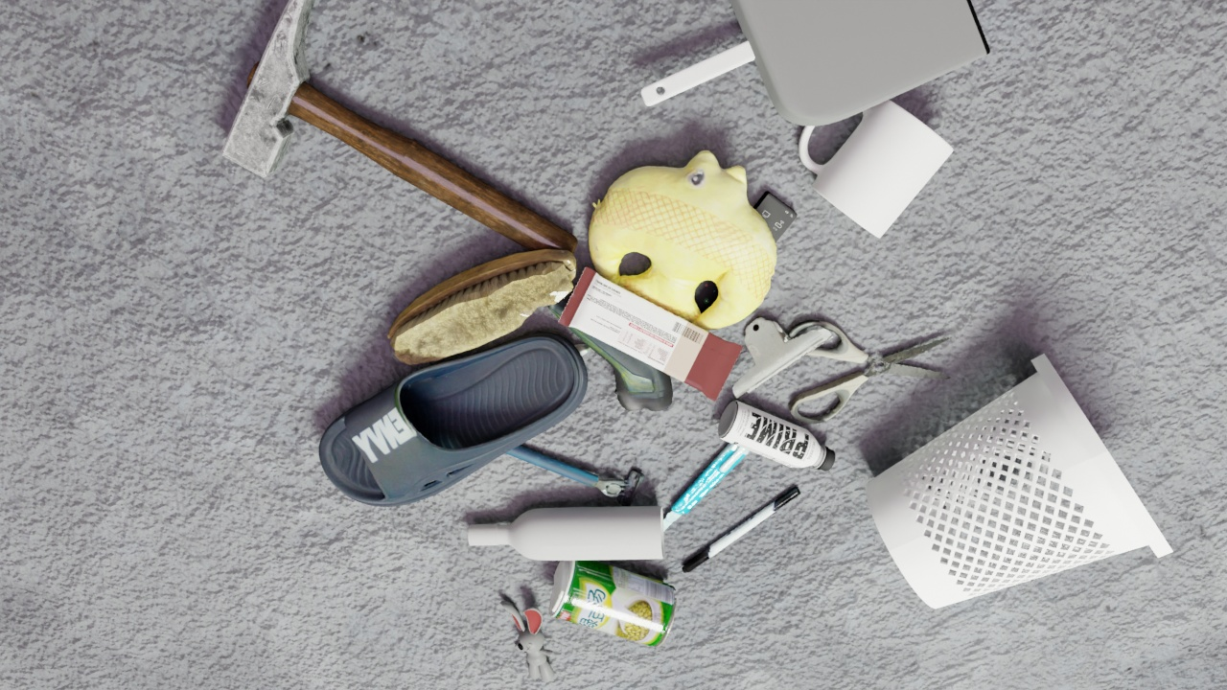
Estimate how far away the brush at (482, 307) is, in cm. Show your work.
Edge pixels: (390, 345), (575, 261)
Real span across the line of sight ~ 18.1 cm
Span in the image = sqrt((575 - 390)**2 + (345 - 261)**2) = 203 px
Focal length ~ 880 px
Depth = focal length * real span / span in the image = 880 * 18.1 / 203 = 78.5 cm
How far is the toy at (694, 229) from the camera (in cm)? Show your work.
Edge pixels: (588, 242), (776, 242)
Real span across the line of sight ~ 16.2 cm
Span in the image = 776 - 588 = 188 px
Depth = focal length * real span / span in the image = 880 * 16.2 / 188 = 75.8 cm
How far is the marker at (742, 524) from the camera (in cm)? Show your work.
Edge pixels: (682, 570), (799, 488)
Real span across the line of sight ~ 14.8 cm
Span in the image = sqrt((799 - 682)**2 + (570 - 488)**2) = 143 px
Depth = focal length * real span / span in the image = 880 * 14.8 / 143 = 91.1 cm
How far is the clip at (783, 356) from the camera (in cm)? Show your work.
Edge pixels: (733, 394), (830, 330)
Real span across the line of sight ~ 10.9 cm
Span in the image = sqrt((830 - 733)**2 + (394 - 330)**2) = 116 px
Depth = focal length * real span / span in the image = 880 * 10.9 / 116 = 82.7 cm
